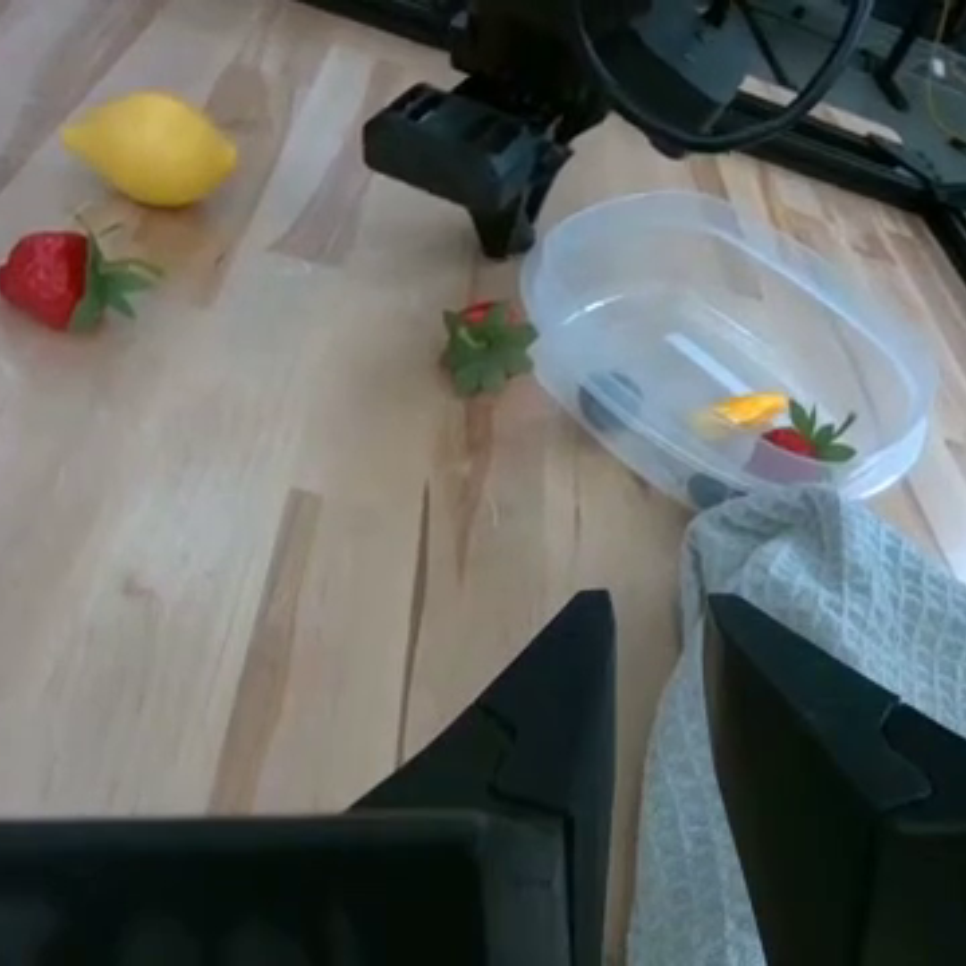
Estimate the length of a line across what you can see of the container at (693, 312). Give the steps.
Real size: about 16.3 cm
Edge pixels: (543, 241), (896, 476)
Size in pixels = sqrt((896 - 543)^2 + (476 - 241)^2) = 424 px
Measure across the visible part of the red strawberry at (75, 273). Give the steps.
Real size: about 3.3 cm
Edge pixels: (48, 327), (94, 238)
Size in pixels = sqrt((94 - 48)^2 + (327 - 238)^2) = 100 px
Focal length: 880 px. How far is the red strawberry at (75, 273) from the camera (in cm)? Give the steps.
Distance from the camera = focal length * real size / size in pixels = 880 * 3.3 / 100 = 29.0 cm
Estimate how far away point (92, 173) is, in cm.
35.5
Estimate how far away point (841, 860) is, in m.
0.068
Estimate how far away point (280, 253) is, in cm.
36.3
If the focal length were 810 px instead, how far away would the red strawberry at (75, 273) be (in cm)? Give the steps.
Distance from the camera = focal length * real size / size in pixels = 810 * 3.3 / 100 = 26.7 cm
